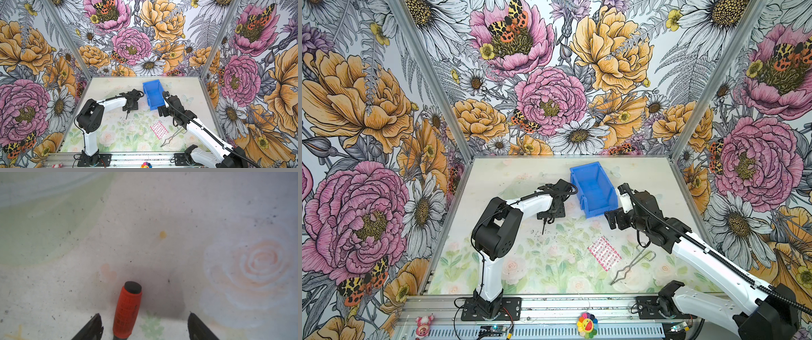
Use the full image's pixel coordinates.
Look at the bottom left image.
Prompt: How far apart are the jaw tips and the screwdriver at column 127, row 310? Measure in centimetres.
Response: 1.8 cm from the fingertips.

